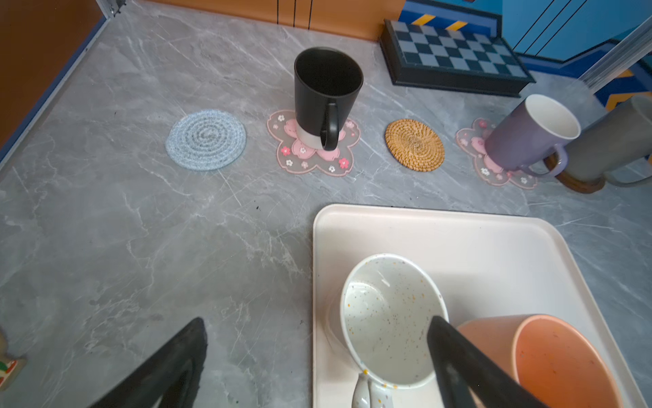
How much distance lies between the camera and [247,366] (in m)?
0.23

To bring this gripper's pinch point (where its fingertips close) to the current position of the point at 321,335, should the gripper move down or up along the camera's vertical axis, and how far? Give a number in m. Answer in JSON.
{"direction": "down", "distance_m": 0.086}

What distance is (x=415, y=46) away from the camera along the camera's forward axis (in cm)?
47.9

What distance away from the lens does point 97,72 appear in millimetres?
362

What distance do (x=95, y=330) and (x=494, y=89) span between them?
748 mm

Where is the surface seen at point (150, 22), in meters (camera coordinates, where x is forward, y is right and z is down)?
(0.436, -0.319, -0.315)

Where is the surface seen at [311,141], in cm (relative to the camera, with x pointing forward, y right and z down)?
(34.0, -0.9, -8.1)

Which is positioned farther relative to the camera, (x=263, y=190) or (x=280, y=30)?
(x=280, y=30)

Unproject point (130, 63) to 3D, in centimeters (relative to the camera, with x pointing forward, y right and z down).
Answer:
(38.1, -31.3, -21.3)

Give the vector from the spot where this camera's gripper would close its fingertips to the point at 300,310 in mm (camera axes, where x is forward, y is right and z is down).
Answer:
(162, -19, 65)

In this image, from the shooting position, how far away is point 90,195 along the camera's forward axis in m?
0.28

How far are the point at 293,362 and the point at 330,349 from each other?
0.131 ft

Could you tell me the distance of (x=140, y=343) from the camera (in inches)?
8.73

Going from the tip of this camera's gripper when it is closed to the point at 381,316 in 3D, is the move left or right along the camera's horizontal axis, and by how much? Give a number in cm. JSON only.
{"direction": "right", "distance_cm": 7.4}

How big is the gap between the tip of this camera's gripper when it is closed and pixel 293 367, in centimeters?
17.7

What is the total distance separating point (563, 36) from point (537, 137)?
461mm

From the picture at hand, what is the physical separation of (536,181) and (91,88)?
0.75m

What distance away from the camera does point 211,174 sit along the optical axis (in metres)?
0.31

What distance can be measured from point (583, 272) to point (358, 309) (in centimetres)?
35.5

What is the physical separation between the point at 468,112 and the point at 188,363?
0.57m

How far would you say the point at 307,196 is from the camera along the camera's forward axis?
0.32m

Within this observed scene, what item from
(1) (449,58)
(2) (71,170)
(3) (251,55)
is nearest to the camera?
(2) (71,170)

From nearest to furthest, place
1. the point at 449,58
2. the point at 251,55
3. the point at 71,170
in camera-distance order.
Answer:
the point at 71,170
the point at 251,55
the point at 449,58

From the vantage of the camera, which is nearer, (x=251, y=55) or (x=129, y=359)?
(x=129, y=359)

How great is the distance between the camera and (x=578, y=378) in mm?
199

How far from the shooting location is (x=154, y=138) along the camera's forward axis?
1.065 feet
